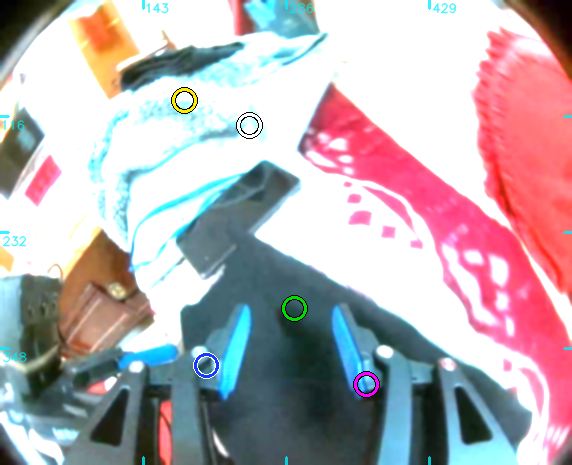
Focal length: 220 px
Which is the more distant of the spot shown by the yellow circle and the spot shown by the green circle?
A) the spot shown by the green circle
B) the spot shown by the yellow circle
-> B)
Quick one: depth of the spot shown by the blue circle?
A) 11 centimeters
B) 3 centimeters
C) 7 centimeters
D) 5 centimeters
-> C)
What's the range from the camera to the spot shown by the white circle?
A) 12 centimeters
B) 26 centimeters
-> B)
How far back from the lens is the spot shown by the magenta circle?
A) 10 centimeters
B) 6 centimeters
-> B)
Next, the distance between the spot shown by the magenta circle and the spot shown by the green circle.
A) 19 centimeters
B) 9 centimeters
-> B)
